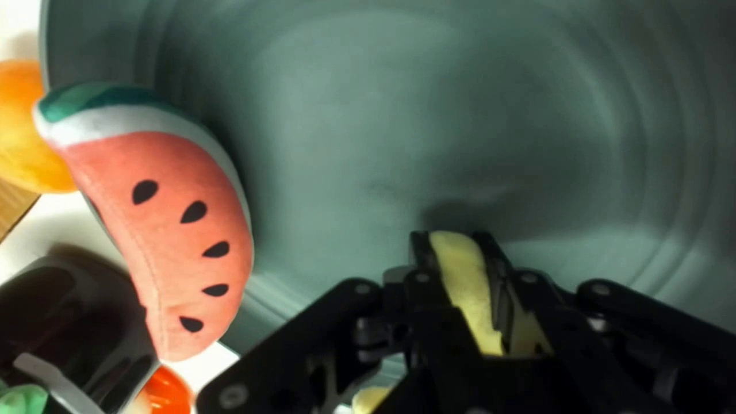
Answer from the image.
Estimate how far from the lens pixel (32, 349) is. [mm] About 220 mm
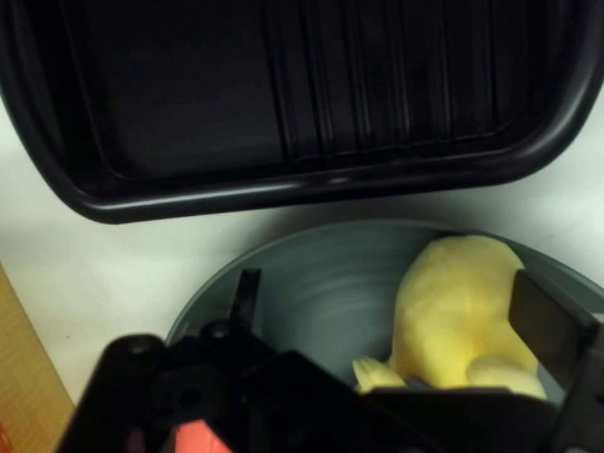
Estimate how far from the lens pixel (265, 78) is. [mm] About 215 mm
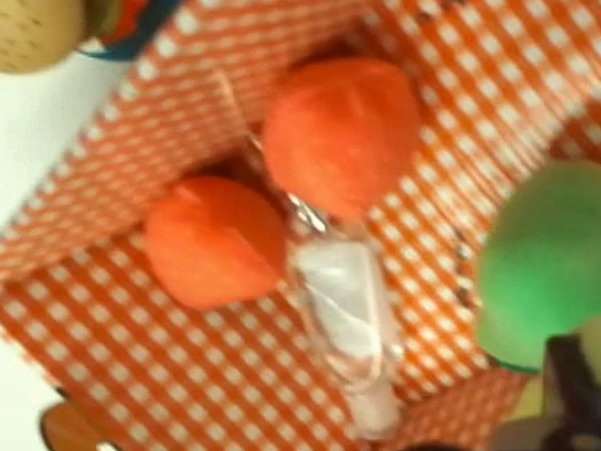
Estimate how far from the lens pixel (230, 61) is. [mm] About 288 mm
